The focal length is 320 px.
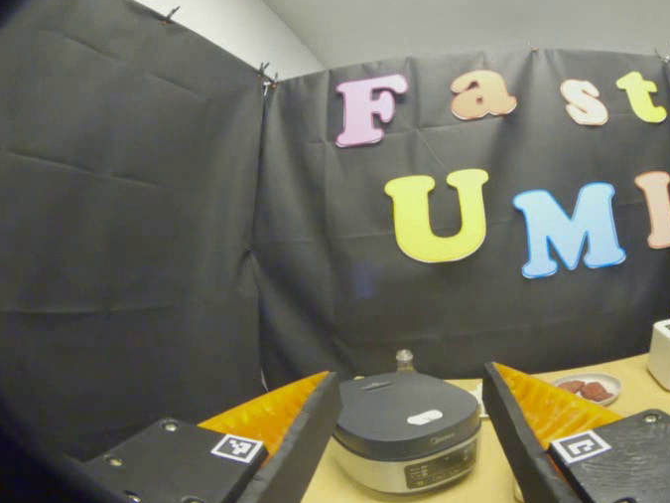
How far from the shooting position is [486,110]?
94.2cm

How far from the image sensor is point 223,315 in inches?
41.05

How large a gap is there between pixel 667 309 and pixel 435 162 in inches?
42.08

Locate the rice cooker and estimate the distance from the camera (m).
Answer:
(406, 430), 0.346 m

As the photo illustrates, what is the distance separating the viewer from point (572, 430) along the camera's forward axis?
0.213ft

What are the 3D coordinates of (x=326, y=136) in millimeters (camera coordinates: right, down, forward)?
(-52, -511, 1190)

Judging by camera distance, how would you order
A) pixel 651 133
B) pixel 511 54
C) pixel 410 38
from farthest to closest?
pixel 410 38, pixel 511 54, pixel 651 133

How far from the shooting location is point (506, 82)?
923 millimetres

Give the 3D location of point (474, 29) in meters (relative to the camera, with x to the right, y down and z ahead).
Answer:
(1.169, -2.354, 2.048)

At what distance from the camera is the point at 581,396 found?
0.530 m

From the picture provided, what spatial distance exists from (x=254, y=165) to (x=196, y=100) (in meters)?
0.407

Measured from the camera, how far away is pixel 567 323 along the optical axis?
79.1cm

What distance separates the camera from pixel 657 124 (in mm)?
642

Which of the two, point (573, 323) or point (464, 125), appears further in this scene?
point (464, 125)

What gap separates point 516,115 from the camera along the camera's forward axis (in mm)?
899

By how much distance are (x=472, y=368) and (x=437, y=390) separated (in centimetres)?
56.7

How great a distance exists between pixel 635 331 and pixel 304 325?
3.900 ft

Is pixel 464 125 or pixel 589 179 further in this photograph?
pixel 464 125
